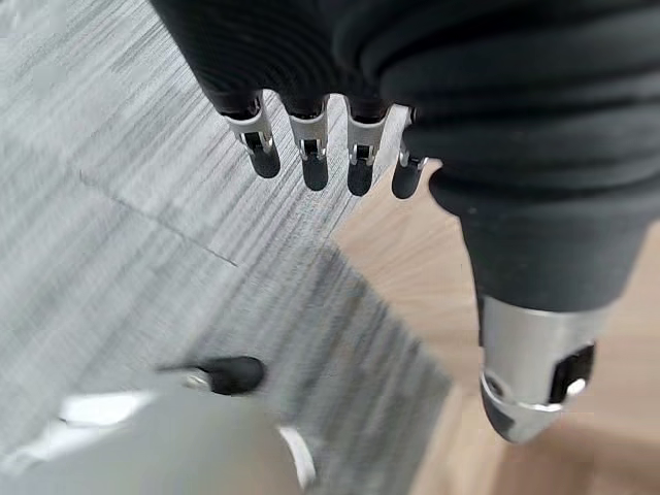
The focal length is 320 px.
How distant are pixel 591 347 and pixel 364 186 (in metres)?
0.132

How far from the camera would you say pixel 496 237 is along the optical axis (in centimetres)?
6.4

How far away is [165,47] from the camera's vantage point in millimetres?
653

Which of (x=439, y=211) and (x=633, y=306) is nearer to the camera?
(x=633, y=306)

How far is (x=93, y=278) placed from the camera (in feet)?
1.736

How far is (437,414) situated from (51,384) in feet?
2.167

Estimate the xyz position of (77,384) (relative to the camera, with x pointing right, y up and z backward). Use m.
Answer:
(-0.395, -0.183, -0.493)

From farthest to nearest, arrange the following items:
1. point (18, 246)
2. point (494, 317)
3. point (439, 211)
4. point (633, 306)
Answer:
point (18, 246) → point (439, 211) → point (633, 306) → point (494, 317)

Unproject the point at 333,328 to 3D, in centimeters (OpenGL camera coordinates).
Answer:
(-0.6, -12.3, -61.9)

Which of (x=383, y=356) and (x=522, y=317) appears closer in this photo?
(x=522, y=317)

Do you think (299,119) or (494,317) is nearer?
(494,317)

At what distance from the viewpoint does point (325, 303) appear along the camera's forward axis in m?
0.624

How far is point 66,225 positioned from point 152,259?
14.2 centimetres

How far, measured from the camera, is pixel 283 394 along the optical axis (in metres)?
0.570

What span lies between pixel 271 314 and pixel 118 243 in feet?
0.933

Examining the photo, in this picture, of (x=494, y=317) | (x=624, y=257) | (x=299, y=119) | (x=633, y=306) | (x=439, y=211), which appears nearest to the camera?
(x=624, y=257)

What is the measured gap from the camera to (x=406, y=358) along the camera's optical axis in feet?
2.124

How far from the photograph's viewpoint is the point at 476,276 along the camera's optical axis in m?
0.077

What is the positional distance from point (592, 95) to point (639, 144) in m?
0.011

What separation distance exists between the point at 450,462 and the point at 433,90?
2.224ft

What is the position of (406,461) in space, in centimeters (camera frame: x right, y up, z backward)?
(13.1, -37.0, -60.7)

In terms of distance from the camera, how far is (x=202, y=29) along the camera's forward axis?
7.0cm

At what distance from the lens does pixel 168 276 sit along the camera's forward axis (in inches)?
22.02
